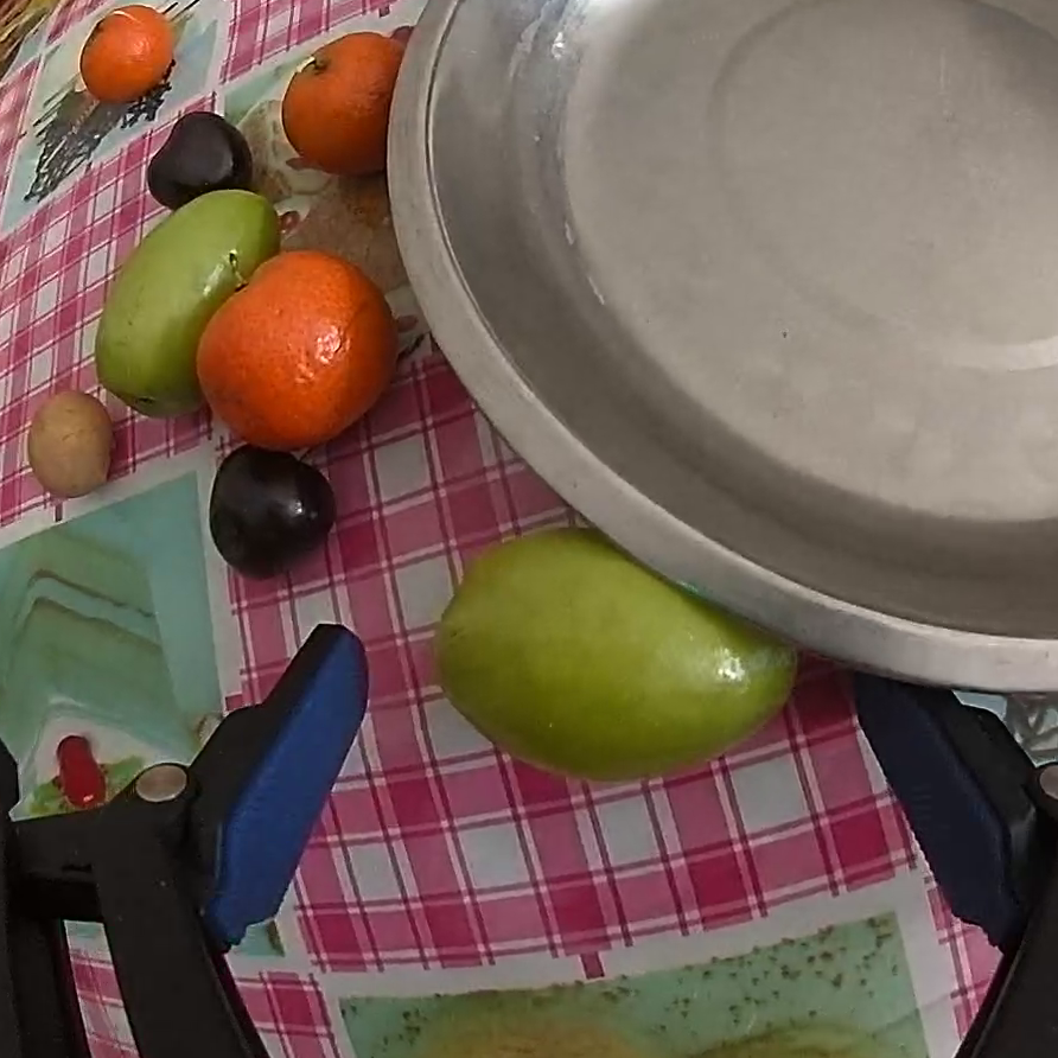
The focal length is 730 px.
How wide is the green mango from the gripper's point of view? No need to be exact. Tell me briefly.
=> It's about 46 mm across.
Give an estimate of the distance between the wide metal plate located at [906, 196] and the green mango located at [609, 658]. No need to be exact. Tell me briefly.
=> About 114 mm, straight-line.
What's the depth of the wide metal plate in this frame? No need to be exact. Tell me briefly.
=> 141 mm or so.
